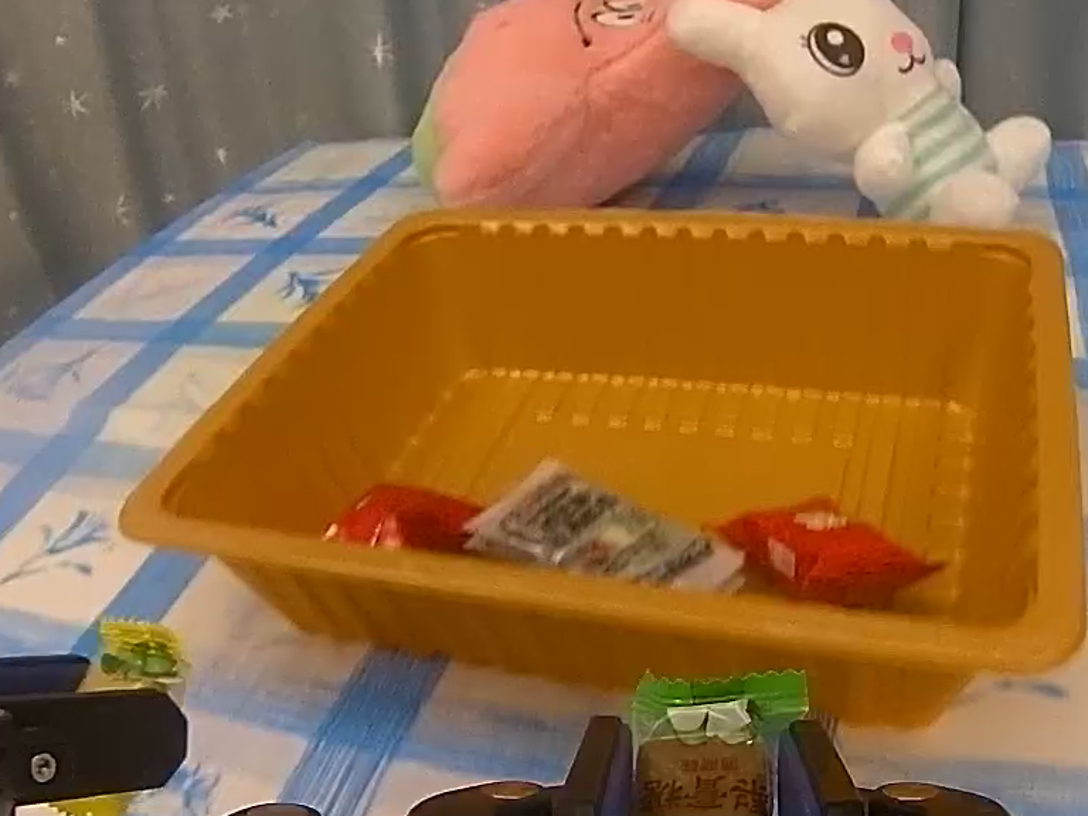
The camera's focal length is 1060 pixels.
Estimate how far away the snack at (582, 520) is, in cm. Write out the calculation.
True span: about 8.3 cm
Opposite edges: (495, 502), (738, 554)
Span in the image = sqrt((738 - 495)^2 + (554 - 502)^2) = 249 px
Distance = focal length * true span / span in the image = 1060 * 8.3 / 249 = 35.3 cm
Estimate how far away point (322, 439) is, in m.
0.365
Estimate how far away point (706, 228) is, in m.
0.400
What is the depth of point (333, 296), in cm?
38.3
